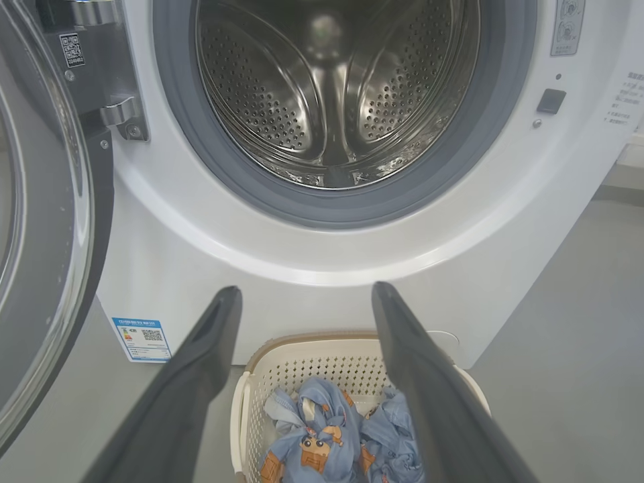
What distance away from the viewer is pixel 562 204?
1.234 feet

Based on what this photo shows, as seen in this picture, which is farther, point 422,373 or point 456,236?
point 456,236

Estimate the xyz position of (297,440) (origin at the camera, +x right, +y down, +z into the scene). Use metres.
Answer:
(-0.030, 0.240, 0.402)

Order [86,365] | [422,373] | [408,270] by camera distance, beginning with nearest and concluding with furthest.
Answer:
[422,373] < [408,270] < [86,365]

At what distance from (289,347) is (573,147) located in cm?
40.6

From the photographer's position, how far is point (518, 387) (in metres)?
0.58

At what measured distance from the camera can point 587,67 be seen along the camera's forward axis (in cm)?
29.4

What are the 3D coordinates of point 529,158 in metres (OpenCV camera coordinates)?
(0.217, -0.086, 0.348)

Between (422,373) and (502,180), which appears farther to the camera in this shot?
(502,180)

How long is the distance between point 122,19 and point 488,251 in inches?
17.01

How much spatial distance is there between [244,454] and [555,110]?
0.47 m

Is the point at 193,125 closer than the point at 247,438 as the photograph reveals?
Yes

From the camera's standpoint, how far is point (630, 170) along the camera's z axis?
1.31m

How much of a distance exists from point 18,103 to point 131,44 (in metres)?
0.11

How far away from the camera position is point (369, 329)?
487 mm

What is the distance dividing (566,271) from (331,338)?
0.74 m

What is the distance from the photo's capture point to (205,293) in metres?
0.43

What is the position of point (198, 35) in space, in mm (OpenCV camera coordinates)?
(-104, -173, 270)

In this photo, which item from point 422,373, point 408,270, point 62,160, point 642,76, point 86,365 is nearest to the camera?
point 422,373

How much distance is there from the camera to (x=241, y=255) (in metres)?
0.40

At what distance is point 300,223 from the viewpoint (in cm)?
38.7

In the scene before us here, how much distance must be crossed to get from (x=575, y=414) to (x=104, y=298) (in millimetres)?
749

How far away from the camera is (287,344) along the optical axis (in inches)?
18.08
